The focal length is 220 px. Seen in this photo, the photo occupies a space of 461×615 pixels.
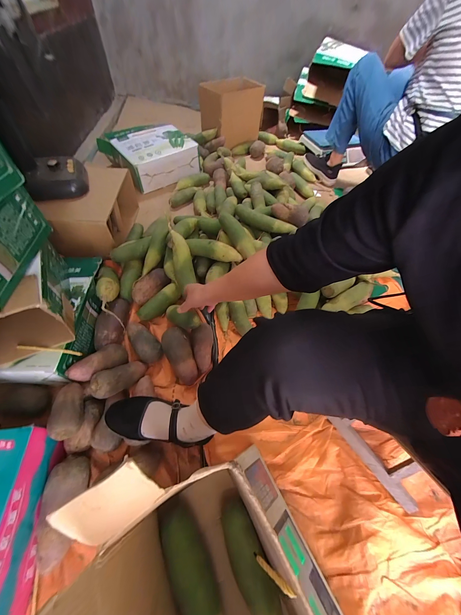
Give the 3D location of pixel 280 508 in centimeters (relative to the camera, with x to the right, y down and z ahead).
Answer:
(10.4, 42.3, 46.3)

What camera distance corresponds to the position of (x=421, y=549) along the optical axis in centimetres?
46.2

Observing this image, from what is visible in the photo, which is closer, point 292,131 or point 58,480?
point 58,480

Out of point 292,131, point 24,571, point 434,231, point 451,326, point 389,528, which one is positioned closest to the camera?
point 434,231

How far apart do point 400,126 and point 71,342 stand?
137.9 centimetres

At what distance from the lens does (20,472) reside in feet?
1.315

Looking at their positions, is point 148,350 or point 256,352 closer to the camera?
point 256,352

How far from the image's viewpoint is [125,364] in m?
0.592

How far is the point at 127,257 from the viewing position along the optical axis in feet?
2.536

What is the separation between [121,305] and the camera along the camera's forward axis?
2.264 feet

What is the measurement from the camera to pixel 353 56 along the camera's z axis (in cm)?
146.1

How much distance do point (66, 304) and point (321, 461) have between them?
72.2 cm

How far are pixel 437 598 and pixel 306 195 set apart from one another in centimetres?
143.9

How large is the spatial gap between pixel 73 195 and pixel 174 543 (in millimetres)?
998

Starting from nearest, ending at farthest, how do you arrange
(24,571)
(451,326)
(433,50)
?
(451,326), (24,571), (433,50)

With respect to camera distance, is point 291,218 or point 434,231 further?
point 291,218

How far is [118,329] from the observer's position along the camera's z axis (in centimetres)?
65.7

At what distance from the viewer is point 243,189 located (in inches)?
41.54

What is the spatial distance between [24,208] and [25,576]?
0.698m

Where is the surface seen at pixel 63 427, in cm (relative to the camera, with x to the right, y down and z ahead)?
(-34.2, 24.5, 45.1)

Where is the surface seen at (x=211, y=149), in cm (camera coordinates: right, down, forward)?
(-12.2, -100.1, 139.8)

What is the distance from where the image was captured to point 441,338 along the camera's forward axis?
211 mm

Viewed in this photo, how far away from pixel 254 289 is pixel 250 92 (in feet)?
5.122
